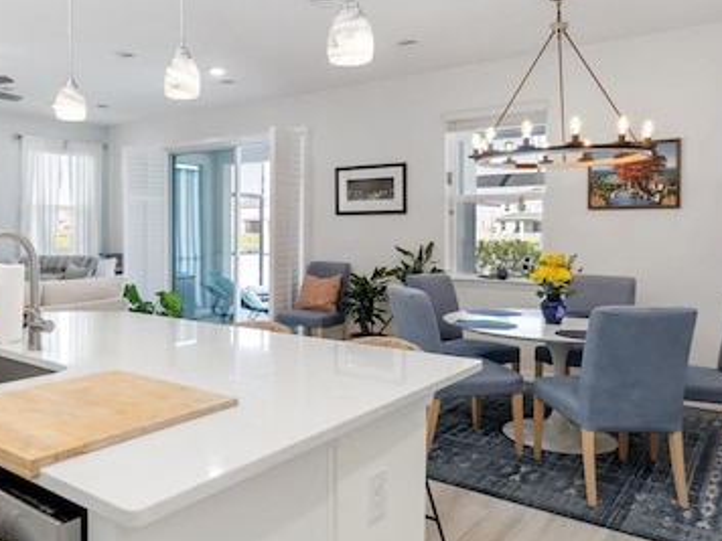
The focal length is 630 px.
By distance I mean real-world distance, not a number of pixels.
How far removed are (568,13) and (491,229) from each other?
6.36 feet

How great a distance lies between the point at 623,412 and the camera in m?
3.12

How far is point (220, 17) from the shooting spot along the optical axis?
411 centimetres

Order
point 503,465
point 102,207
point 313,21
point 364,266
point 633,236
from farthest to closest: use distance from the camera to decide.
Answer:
point 102,207 > point 364,266 > point 633,236 > point 313,21 > point 503,465

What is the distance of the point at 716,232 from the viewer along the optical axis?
483cm

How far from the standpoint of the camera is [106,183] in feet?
26.7

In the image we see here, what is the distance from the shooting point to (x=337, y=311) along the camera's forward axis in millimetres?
6131

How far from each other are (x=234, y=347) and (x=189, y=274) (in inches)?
242

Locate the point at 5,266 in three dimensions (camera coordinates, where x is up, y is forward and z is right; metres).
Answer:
(0.01, 2.04, -1.23)

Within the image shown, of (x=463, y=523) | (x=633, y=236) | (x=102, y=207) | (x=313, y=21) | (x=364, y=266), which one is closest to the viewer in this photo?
(x=463, y=523)

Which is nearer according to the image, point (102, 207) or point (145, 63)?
point (145, 63)

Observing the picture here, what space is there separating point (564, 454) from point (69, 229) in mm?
6328

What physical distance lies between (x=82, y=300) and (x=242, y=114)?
343 centimetres

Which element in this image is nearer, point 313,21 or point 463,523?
point 463,523

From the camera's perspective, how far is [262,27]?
4.35 meters

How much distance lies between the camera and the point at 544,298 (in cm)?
405

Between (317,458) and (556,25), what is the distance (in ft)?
13.4

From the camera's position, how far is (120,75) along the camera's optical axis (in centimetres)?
551

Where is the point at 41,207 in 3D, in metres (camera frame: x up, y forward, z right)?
(0.77, 7.28, -3.91)

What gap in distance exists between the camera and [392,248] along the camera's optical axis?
242 inches

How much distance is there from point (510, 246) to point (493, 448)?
2.34 m

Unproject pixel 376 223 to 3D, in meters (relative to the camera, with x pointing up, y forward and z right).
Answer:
(0.45, 6.21, 0.11)

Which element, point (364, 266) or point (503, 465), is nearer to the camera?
point (503, 465)
